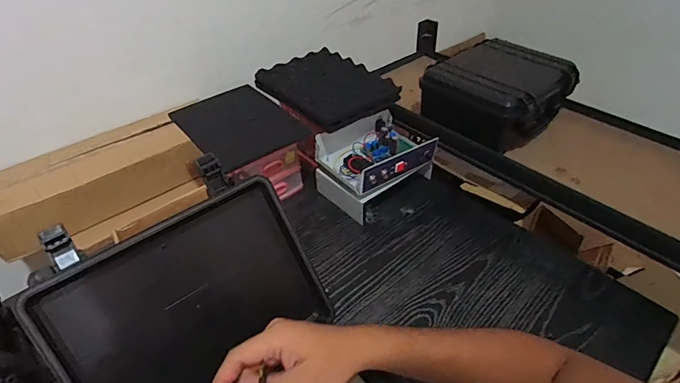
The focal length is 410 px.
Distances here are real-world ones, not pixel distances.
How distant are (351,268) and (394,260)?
0.080 metres

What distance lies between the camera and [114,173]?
3.070 feet

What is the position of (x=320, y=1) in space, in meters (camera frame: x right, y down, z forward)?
(-0.058, -0.556, 1.187)

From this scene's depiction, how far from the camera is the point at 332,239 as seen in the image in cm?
75.7

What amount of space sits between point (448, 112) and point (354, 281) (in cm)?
41.3

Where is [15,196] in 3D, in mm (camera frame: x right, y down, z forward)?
(-700, 12, 877)

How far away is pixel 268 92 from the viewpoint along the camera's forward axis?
865 millimetres

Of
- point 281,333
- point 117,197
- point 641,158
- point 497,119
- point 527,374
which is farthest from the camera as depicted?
point 117,197

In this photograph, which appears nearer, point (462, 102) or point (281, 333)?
point (281, 333)

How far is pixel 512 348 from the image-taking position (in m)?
0.430

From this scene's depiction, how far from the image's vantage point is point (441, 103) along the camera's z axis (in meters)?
0.856

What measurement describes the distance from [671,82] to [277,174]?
689 mm

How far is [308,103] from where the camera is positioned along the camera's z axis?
0.778 m

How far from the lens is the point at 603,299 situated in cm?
71.2

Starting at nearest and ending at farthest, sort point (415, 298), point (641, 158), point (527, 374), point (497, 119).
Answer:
point (527, 374) < point (415, 298) < point (497, 119) < point (641, 158)

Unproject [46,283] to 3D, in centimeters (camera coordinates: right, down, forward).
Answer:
(-28.4, 8.9, 39.5)

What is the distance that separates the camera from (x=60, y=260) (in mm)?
414

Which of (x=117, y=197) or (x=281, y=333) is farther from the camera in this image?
(x=117, y=197)

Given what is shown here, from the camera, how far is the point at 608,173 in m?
0.920

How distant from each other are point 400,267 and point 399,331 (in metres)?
0.301

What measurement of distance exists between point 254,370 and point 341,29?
1349 millimetres

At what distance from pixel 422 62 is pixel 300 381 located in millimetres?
984

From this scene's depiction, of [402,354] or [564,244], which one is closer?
[402,354]
